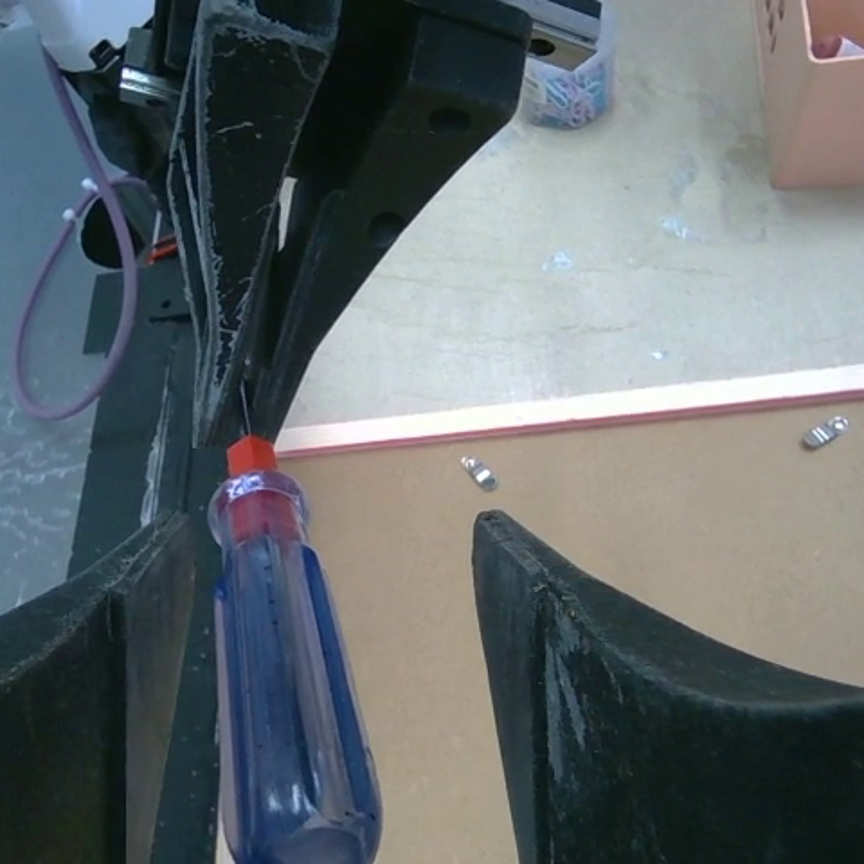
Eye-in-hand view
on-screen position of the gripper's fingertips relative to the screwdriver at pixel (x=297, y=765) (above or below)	above
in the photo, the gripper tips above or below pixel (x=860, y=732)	above
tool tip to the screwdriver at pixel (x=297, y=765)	2.3 in
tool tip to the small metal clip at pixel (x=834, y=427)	12.8 in
